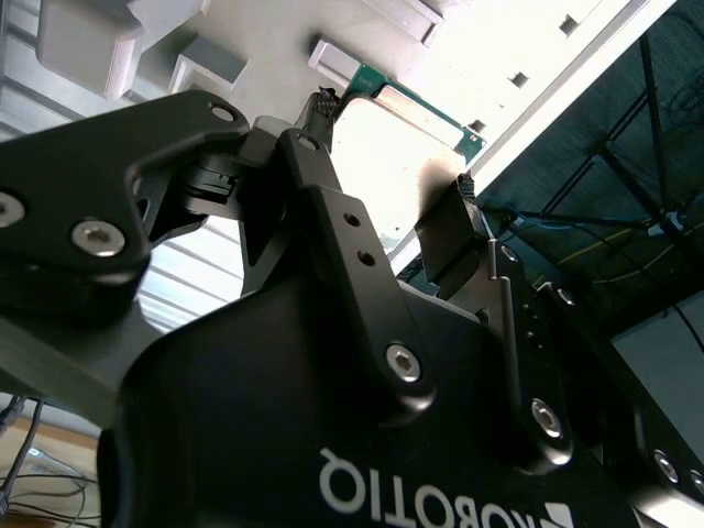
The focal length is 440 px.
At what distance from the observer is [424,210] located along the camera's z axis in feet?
0.520

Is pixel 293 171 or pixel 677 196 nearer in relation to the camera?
pixel 293 171

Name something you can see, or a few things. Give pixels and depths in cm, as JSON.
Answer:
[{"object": "cpu", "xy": [403, 131], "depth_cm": 14.3}]

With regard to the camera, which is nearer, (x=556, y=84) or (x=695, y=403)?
(x=556, y=84)

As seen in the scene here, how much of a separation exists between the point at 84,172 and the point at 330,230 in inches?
1.73

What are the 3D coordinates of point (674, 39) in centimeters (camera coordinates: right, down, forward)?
(77.2, -53.1, 102.2)

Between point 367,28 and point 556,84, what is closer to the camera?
point 367,28

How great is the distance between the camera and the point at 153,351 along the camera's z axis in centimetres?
6.2

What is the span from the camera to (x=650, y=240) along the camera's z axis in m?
1.399

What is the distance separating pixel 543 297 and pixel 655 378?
4.405 feet

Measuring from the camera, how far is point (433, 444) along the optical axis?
2.81 inches

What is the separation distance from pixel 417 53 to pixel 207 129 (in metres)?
0.219

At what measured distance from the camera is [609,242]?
1.400 metres

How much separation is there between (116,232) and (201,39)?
25.2 cm

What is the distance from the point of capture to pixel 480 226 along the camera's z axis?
0.138 meters

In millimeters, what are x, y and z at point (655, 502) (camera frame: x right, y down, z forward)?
(62, 48, 87)

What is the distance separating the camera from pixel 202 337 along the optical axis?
65 mm

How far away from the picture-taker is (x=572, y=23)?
0.268 m
